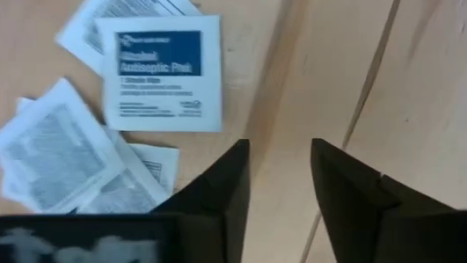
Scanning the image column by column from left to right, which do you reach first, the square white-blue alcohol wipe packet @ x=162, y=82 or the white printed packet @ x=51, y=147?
the white printed packet
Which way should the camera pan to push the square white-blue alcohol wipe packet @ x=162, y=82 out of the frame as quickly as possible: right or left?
right
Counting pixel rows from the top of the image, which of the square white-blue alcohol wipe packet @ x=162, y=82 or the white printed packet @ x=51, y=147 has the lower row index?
the square white-blue alcohol wipe packet
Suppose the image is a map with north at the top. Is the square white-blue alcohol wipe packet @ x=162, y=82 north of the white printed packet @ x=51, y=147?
yes
